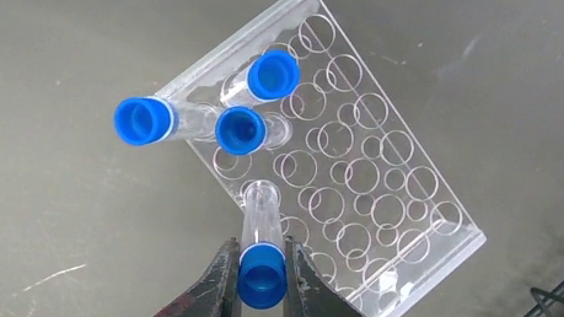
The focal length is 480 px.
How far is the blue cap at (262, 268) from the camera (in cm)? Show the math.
Physical size: about 1.8 cm
Edge pixels: (262, 243), (262, 309)
Apparent size = 309 - 243 = 66 px
Depth = focal length * physical size / apparent size = 480 * 1.8 / 66 = 13.1 cm
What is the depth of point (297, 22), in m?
0.219
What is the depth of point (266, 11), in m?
0.216
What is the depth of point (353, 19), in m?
0.225
